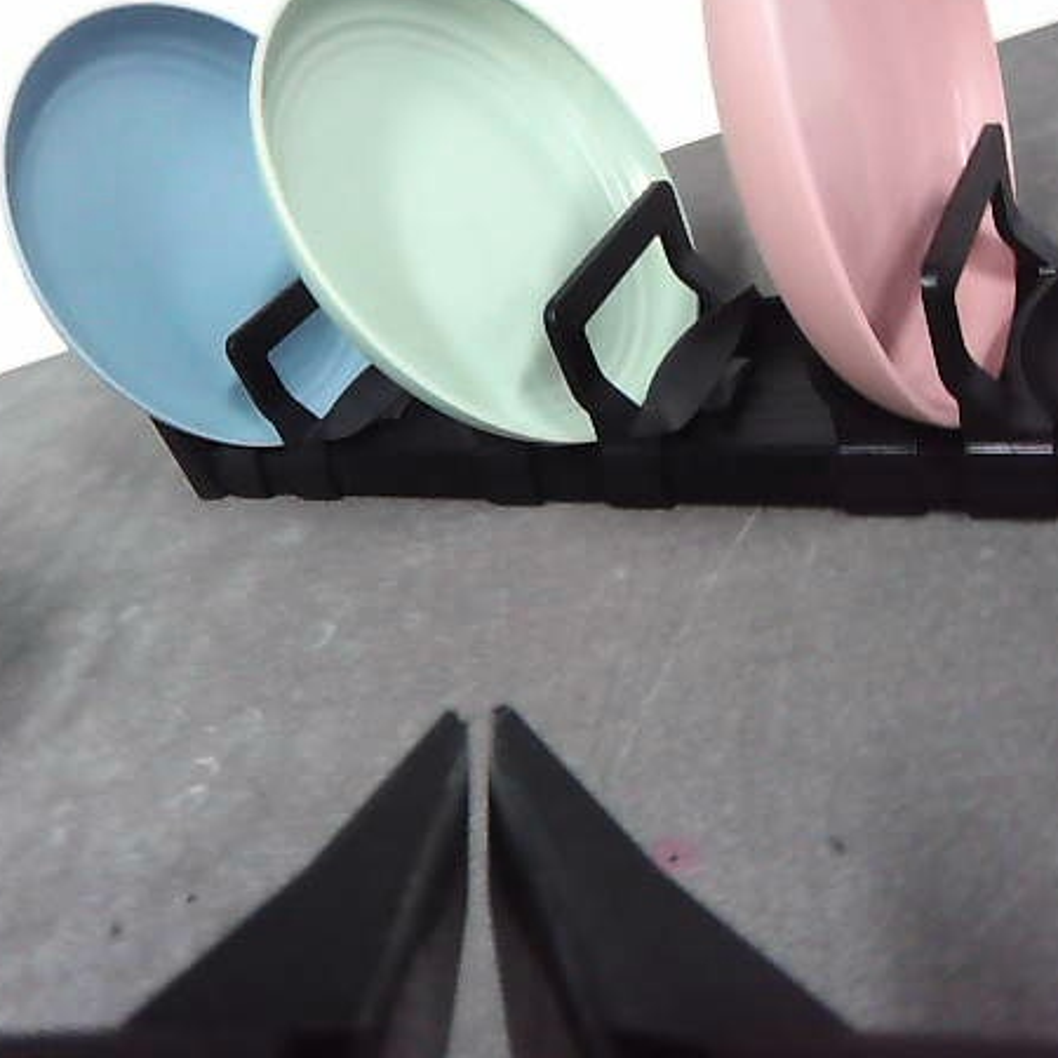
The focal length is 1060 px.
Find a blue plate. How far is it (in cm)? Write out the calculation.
Pixel: (142, 222)
Edges: (110, 9), (185, 428)
Apparent span = √((185 − 110)² + (428 − 9)²) = 426 px
Actual span ≈ 18.1 cm
Depth = focal length × actual span / apparent span = 1060 × 18.1 / 426 = 45.0 cm
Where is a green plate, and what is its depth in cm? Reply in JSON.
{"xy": [445, 151], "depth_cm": 42.2}
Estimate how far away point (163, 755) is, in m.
0.356
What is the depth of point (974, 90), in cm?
38.1
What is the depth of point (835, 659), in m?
0.286
